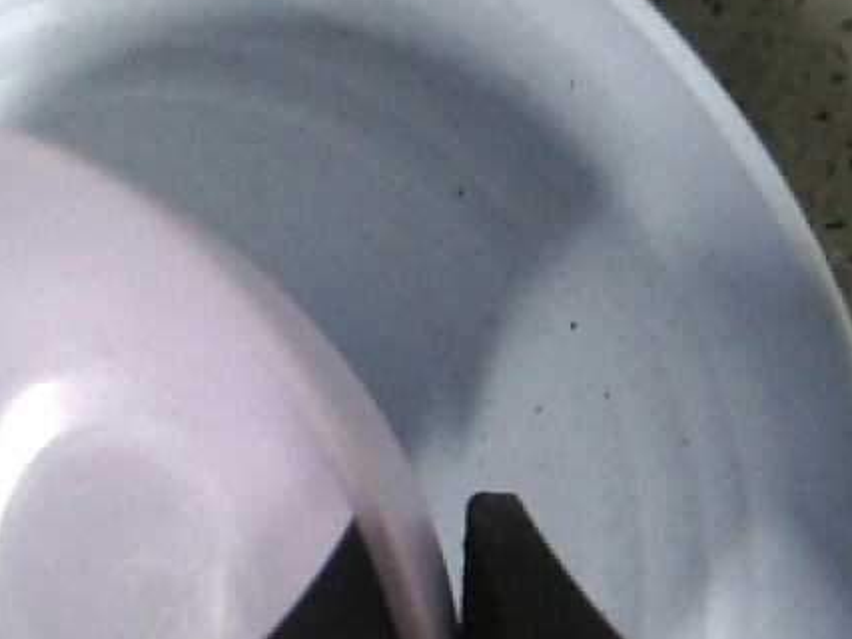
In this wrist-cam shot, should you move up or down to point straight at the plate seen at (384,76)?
up
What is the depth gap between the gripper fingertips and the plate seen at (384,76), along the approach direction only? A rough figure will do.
approximately 5 cm
